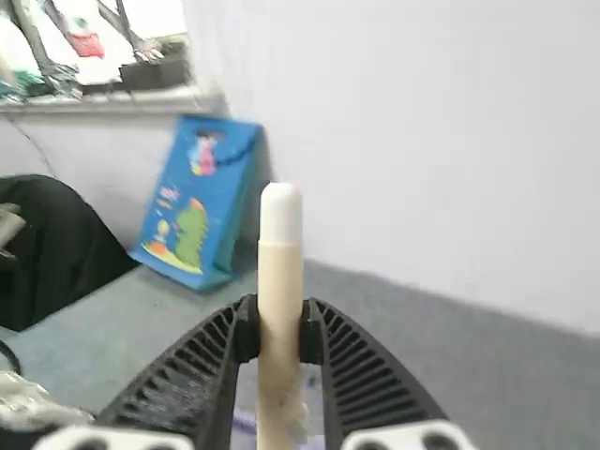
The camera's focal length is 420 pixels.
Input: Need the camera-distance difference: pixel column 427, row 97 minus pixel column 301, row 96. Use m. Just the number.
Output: -0.119
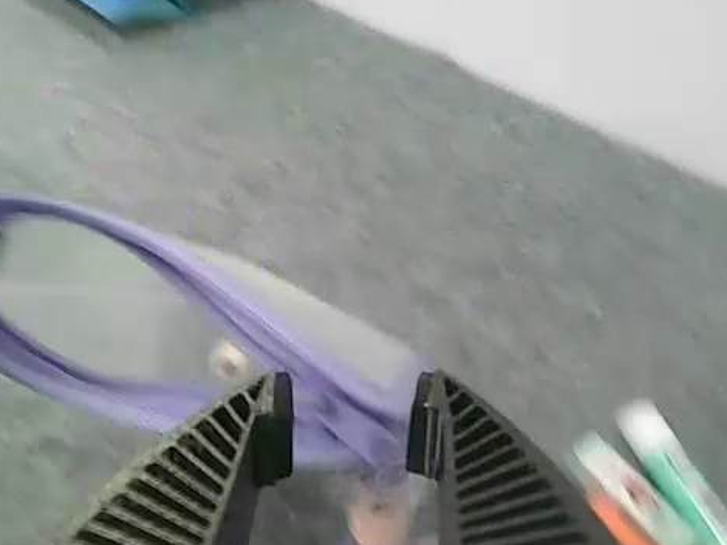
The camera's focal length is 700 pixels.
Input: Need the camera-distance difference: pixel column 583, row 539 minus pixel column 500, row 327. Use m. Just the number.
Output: -0.290
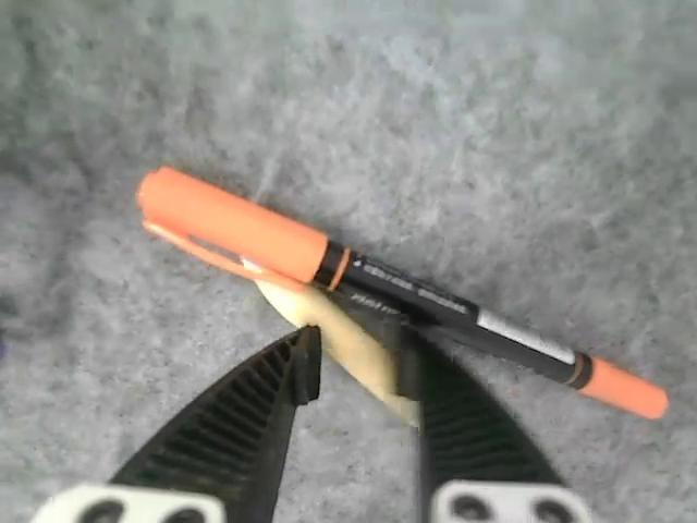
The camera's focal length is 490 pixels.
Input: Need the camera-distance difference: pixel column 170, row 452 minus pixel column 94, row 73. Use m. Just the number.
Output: -0.020
